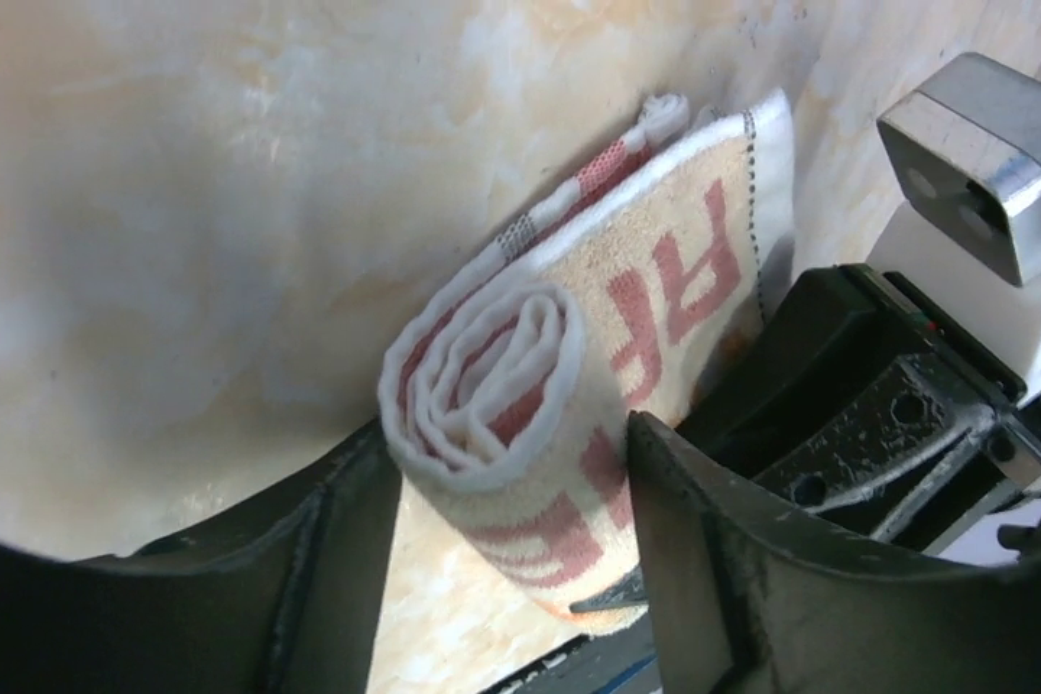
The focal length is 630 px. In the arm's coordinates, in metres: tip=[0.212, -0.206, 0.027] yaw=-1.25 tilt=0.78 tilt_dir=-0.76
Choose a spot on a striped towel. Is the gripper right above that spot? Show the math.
Striped towel: pixel (642, 289)
Spot straight below the gripper: (458, 389)
Gap right in the image ≈ 0.047 m
Gap up in the image ≈ 0.021 m
Image right, in the arm's axes = (cos(yaw), sin(yaw)) = (cos(-1.25), sin(-1.25)) = (0.315, -0.949)
Image up, in the arm's axes = (-sin(yaw), cos(yaw)) = (0.949, 0.315)
Move = gap right * image right + gap up * image up = 0.047 * (0.315, -0.949) + 0.021 * (0.949, 0.315) = (0.035, -0.038) m
New position = tip + move = (0.212, -0.206) + (0.035, -0.038) = (0.247, -0.244) m
Distance to move = sqrt(0.035^2 + (-0.038)^2) = 0.052 m
Lined up (within 0.02 m)? 0.052 >= 0.02, so no
